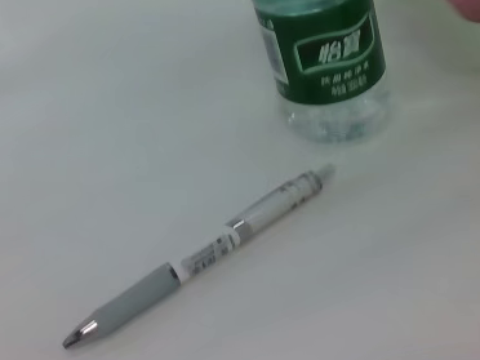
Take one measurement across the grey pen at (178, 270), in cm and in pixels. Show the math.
Real size ≈ 15.4 cm
Edge pixels: (64, 347), (334, 167)
Size in pixels = √((334 − 64)² + (347 − 167)²) = 324 px
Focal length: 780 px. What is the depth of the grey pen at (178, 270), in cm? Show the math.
Distance = focal length × real size / size in pixels = 780 × 15.4 / 324 = 37.1 cm
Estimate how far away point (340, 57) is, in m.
0.381
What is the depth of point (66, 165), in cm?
46.4
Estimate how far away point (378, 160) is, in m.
0.394
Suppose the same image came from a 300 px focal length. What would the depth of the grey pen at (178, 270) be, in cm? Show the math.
Distance = focal length × real size / size in pixels = 300 × 15.4 / 324 = 14.3 cm
